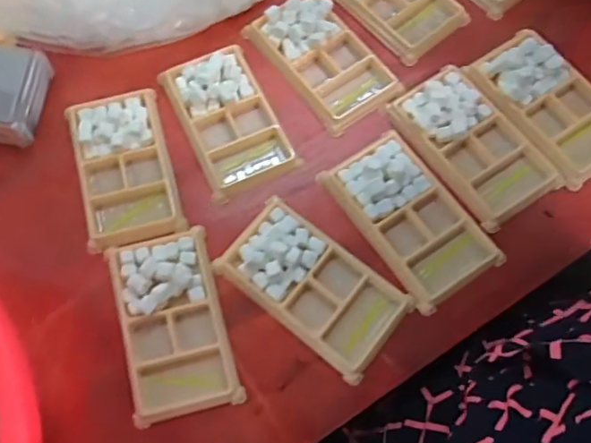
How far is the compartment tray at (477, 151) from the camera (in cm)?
44.2
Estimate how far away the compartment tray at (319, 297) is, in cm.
40.7
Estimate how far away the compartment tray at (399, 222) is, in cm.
42.2
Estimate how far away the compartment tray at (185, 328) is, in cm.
40.2
